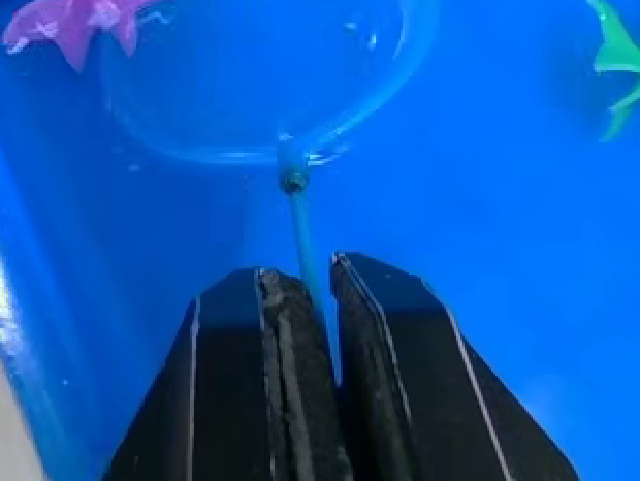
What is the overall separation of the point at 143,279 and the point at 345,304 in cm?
8.7

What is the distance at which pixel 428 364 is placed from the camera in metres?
0.070

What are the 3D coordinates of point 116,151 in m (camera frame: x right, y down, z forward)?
(-0.043, -0.019, 0.168)

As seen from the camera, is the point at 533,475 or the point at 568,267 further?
the point at 568,267

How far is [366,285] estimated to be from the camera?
0.080 metres

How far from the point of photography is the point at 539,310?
0.166 m

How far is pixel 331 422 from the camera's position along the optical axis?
69 millimetres

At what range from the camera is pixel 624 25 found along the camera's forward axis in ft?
0.605

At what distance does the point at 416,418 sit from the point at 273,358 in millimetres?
14

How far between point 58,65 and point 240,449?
0.134 metres

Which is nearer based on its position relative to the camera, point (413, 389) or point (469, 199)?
point (413, 389)

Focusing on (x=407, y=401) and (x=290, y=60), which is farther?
(x=290, y=60)

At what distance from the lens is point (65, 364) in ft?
0.305

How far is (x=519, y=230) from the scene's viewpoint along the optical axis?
0.170 meters

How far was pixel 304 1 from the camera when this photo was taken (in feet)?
0.595

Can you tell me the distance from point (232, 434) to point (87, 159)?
4.58 inches

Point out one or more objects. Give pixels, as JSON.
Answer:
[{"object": "net", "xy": [271, 46]}]

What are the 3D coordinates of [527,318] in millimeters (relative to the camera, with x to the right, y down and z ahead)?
(41, 15, 165)
